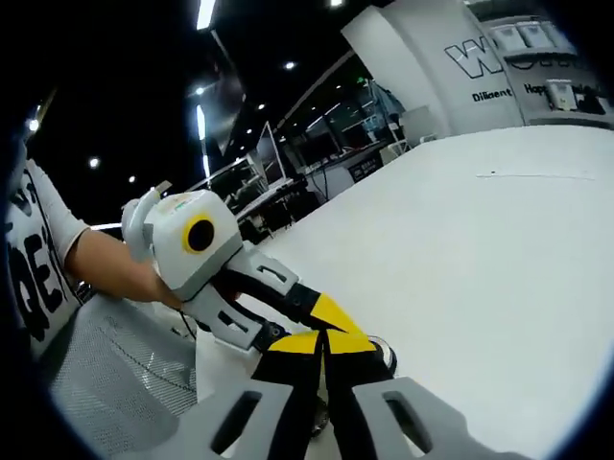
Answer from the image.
camera depth of the spot at pixel (256, 274): 153 millimeters
the spot at pixel (437, 151) camera depth: 597 millimeters
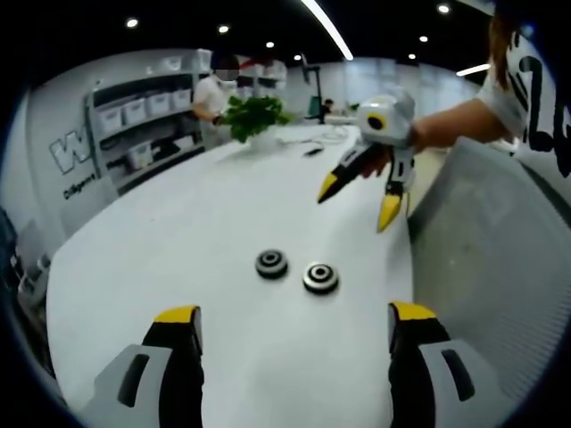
camera depth of the spot at pixel (318, 371): 133 millimeters
the spot at pixel (396, 334) camera depth: 73 millimeters
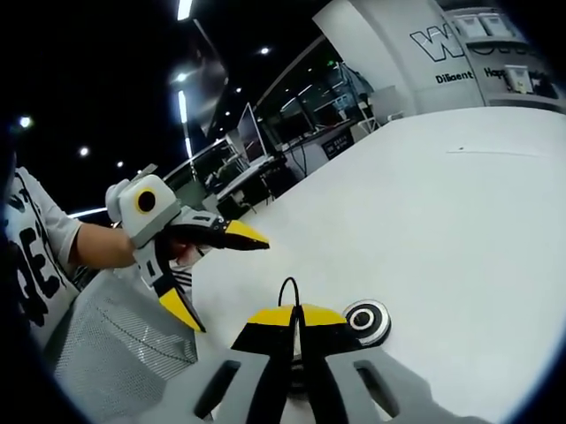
camera depth of the spot at pixel (367, 163): 465 millimeters
the spot at pixel (367, 281) camera depth: 171 millimeters
